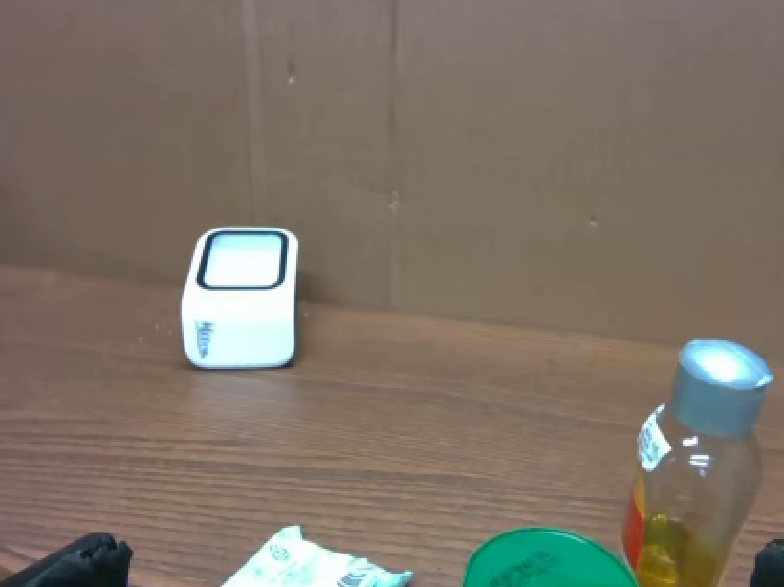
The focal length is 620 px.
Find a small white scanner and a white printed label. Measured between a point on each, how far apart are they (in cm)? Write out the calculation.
Small white scanner: at (238, 303), depth: about 50.0 cm
White printed label: at (654, 446), depth: about 22.9 cm
Offset across the image: about 25.9 cm
Depth offset = 50.0 - 22.9 = 27.1 cm
Straight-line distance = sqrt(offset across the image^2 + depth offset^2) = sqrt(25.9^2 + 27.1^2) = 37.5 cm
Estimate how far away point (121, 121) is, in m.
0.626
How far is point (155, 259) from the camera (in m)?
0.683
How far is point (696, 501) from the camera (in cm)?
21.6
